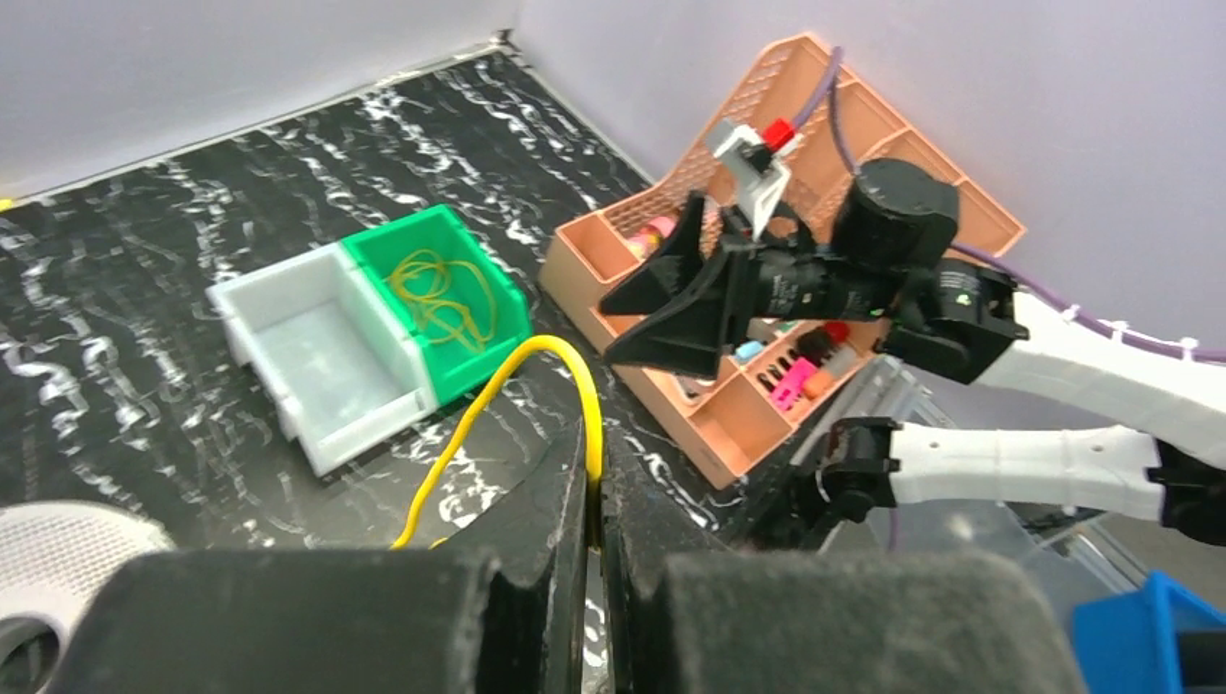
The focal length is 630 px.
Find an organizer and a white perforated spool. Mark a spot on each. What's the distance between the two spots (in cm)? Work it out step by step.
Organizer: pixel (354, 369), depth ≈ 61.5 cm
White perforated spool: pixel (70, 541), depth ≈ 41.6 cm
Gap in the image plane ≈ 16.0 cm
Depth gap = 61.5 - 41.6 = 19.9 cm
Distance = sqrt(gap in the image plane^2 + depth gap^2) = sqrt(16.0^2 + 19.9^2) = 25.5 cm
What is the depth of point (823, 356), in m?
0.817
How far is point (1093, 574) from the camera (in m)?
0.800
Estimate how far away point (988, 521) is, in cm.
78.6
